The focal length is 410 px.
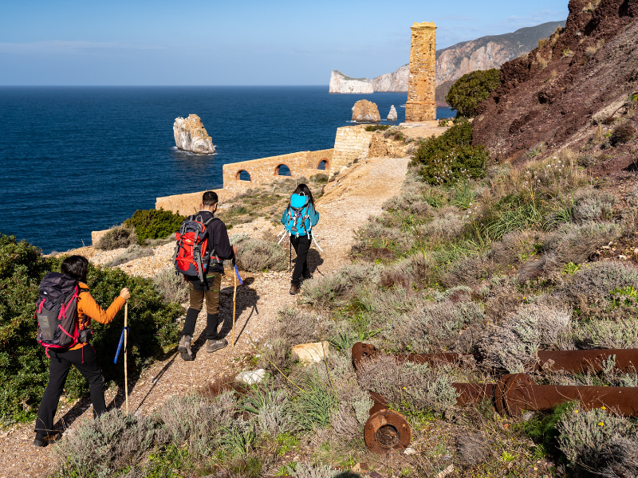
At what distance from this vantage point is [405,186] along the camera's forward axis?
13625 mm

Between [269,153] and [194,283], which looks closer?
[194,283]

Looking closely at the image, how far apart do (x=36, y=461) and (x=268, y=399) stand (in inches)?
78.1

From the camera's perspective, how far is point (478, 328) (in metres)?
4.16

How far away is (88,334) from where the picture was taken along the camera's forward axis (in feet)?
11.5

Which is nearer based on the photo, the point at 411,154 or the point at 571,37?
the point at 571,37

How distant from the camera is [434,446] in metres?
2.99

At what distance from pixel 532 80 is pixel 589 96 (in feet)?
15.1

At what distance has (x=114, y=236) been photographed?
17.9 m

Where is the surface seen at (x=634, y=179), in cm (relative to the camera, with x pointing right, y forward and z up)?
(492, 639, 93)

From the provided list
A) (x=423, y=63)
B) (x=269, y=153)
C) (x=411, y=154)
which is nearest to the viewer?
(x=411, y=154)

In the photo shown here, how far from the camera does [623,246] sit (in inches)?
186

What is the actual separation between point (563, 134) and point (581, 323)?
835 centimetres

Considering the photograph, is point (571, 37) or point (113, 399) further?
point (571, 37)

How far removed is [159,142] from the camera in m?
77.6

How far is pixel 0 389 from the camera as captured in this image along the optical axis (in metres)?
3.95

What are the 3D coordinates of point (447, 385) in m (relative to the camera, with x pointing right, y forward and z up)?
(1.05, 3.34, -1.19)

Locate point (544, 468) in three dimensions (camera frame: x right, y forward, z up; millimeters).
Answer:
(1387, 2523, -1417)

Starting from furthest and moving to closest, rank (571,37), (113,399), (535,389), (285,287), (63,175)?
(63,175)
(571,37)
(285,287)
(113,399)
(535,389)

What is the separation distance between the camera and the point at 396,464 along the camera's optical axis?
2.90 metres

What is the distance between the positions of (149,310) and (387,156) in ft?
61.4

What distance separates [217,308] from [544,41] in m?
17.4

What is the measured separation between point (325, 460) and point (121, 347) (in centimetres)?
290
